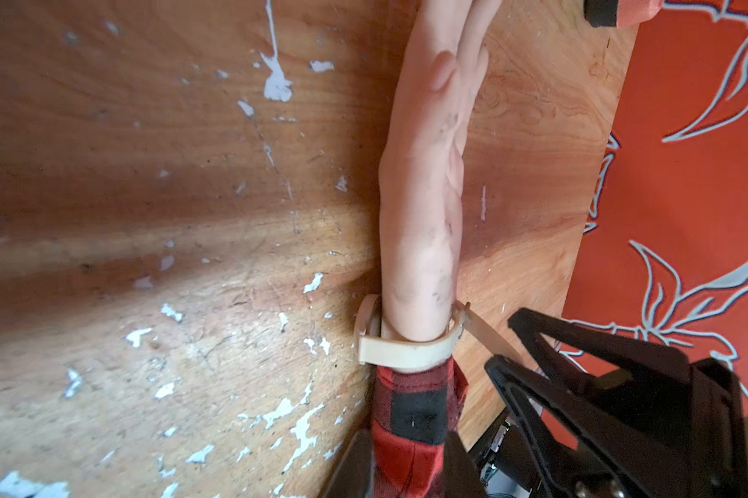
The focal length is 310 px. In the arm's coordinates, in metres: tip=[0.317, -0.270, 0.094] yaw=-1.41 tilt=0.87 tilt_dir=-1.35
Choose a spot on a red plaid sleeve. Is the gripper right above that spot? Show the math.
Red plaid sleeve: at (413, 410)
Spot straight below the gripper: (278, 343)
Offset right in the image ~ 0.050 m
Offset up in the image ~ -0.054 m
Image right, in the arm's axes = (cos(yaw), sin(yaw)) = (cos(-1.41), sin(-1.41)) = (0.160, -0.987)
Image up, in the arm's axes = (-sin(yaw), cos(yaw)) = (0.987, 0.160)
Move = offset right * image right + offset up * image up = 0.050 * (0.160, -0.987) + (-0.054) * (0.987, 0.160) = (-0.045, -0.058) m
Target = tip + move = (0.317, -0.270) + (-0.045, -0.058) = (0.272, -0.328) m
Length of the move = sqrt((-0.045)**2 + (-0.058)**2) = 0.073 m
Lined up (within 0.02 m)? 0.073 >= 0.02, so no
